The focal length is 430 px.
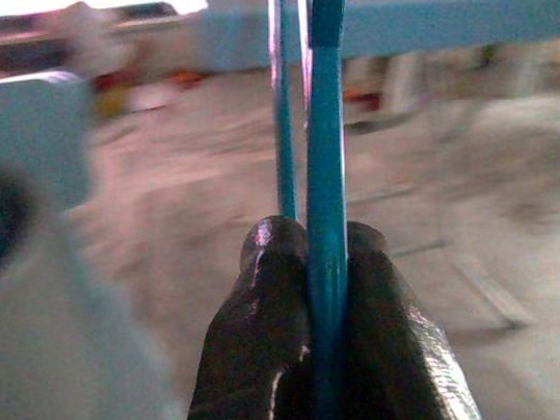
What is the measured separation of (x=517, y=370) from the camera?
0.851m

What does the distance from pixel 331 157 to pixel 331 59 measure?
20mm

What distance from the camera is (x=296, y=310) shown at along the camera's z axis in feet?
0.206

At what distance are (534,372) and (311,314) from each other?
99.1 centimetres

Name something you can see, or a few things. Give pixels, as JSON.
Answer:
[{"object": "hanger", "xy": [325, 124]}]

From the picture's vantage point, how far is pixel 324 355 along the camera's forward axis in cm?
6.4

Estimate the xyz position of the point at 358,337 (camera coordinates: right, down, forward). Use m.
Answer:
(0.011, 0.019, 0.061)

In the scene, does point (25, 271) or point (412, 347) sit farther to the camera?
point (25, 271)

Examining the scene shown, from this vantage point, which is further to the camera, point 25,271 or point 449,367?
point 25,271

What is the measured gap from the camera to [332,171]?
73 mm

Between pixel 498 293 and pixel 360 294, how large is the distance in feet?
3.563

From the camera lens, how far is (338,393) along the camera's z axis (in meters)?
0.063

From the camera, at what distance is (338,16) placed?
7.9 cm

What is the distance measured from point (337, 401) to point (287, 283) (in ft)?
0.064

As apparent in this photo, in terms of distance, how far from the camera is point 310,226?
7.1 centimetres

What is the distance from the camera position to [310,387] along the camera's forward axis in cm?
6.0

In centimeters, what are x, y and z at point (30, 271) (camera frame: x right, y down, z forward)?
(-20.2, 5.0, 33.9)
